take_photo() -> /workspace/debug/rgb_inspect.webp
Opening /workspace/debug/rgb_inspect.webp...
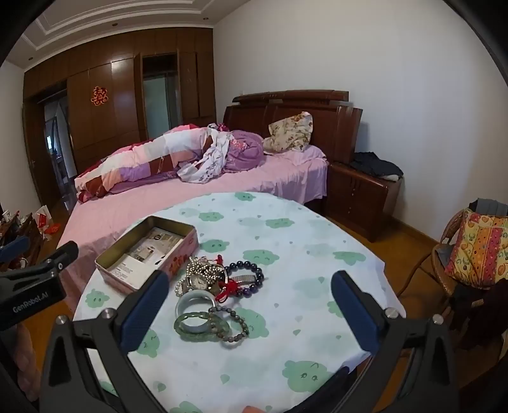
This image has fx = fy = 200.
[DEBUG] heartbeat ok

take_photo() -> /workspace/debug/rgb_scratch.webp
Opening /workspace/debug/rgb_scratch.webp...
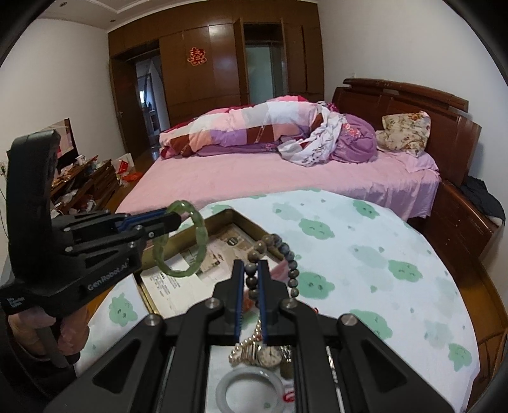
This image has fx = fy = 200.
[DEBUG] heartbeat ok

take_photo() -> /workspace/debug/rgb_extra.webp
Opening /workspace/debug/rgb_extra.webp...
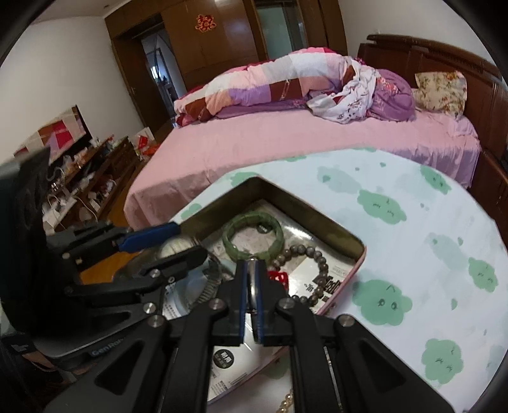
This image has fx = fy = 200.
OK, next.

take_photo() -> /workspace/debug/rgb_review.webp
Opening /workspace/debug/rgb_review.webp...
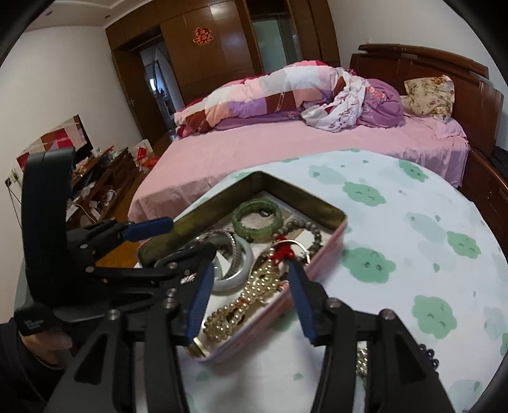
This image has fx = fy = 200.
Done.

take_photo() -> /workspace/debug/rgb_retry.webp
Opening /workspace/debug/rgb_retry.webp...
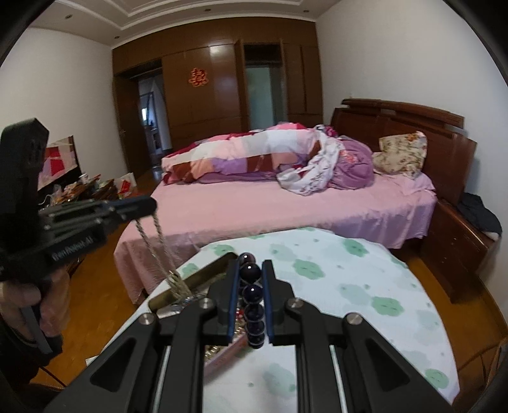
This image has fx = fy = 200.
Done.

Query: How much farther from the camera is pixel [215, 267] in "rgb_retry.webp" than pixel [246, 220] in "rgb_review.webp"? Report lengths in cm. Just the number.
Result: 10
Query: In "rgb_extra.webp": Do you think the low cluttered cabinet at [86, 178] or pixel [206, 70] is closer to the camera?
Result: low cluttered cabinet at [86, 178]
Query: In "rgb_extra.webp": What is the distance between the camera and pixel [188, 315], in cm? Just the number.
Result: 7
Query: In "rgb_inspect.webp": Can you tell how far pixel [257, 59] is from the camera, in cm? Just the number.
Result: 196
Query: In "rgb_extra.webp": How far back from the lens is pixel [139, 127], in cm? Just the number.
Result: 255
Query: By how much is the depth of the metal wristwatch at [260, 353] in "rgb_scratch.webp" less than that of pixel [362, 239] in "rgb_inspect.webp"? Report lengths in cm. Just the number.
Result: 113
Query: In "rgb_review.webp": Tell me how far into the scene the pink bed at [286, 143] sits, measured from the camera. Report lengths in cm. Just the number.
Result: 76
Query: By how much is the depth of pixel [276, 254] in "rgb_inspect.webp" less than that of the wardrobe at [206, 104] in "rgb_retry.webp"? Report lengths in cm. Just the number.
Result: 229
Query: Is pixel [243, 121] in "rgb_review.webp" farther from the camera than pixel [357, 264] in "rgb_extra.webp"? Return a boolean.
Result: true
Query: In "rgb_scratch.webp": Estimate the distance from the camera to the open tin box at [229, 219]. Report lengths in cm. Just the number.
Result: 36
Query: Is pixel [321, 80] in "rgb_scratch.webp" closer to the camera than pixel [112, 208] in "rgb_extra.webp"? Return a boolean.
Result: false
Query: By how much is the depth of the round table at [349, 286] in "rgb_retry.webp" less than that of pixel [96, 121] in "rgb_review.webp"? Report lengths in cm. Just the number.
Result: 138
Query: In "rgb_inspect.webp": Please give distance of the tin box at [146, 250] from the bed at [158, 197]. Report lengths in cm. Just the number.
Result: 68
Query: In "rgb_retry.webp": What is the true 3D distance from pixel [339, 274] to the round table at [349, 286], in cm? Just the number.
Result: 4
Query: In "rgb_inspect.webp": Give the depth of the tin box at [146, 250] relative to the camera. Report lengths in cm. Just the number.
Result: 40
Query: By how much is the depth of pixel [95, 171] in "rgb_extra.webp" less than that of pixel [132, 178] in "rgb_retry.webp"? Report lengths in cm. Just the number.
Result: 133
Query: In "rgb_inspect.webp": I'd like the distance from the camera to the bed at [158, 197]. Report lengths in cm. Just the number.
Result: 100
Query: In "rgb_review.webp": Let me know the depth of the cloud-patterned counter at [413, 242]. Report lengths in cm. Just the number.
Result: 17
